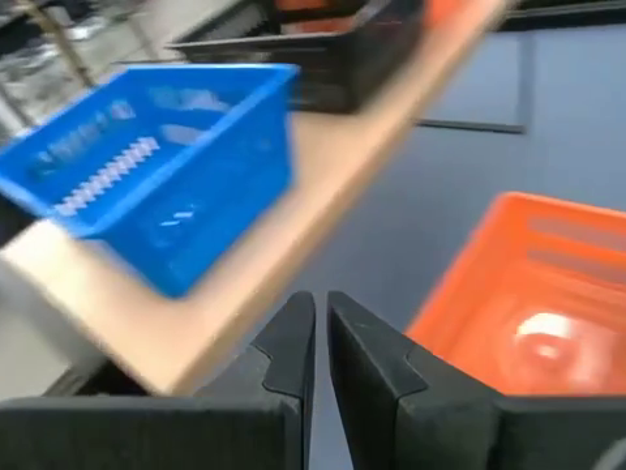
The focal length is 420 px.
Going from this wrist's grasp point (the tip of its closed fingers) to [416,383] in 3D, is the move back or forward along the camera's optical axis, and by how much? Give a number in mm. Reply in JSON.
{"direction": "back", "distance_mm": 48}

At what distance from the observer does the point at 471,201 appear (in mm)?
390

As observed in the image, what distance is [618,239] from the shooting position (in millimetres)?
271

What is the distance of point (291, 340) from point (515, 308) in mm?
267

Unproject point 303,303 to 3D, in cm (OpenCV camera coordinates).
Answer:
(-0.2, 1.6, 9.6)

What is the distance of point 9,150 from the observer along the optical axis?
22.8cm

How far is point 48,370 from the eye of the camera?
163.6cm

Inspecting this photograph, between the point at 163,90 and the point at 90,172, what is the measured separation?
2.84 inches

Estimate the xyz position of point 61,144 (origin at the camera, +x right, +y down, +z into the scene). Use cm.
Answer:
(-15.5, -5.6, 24.9)

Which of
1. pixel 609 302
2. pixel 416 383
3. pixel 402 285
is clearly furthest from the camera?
pixel 402 285

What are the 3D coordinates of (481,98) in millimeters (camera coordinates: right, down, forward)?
(195, -158, 507)

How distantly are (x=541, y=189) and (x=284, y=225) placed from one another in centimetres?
27.5

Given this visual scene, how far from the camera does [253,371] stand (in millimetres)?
65

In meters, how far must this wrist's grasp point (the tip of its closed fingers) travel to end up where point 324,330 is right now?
0.23

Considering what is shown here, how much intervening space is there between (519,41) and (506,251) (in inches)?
15.73

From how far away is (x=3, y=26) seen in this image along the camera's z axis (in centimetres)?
209.5

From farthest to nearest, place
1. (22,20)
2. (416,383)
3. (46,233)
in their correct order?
(22,20) > (46,233) > (416,383)

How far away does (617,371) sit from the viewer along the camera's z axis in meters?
0.25

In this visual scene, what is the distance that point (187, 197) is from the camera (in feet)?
0.54

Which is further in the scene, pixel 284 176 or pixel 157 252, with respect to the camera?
pixel 284 176

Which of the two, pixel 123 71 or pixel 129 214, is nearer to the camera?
pixel 129 214

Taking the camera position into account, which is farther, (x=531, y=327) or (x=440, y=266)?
(x=440, y=266)

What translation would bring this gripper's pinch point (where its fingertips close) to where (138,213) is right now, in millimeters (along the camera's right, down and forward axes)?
(-64, -28, 38)

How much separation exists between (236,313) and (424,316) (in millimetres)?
125

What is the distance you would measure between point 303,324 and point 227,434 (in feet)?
0.16

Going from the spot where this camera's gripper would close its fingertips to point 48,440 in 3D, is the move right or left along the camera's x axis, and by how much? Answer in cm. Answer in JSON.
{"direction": "left", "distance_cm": 2.4}

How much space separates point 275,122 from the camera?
18.9 cm
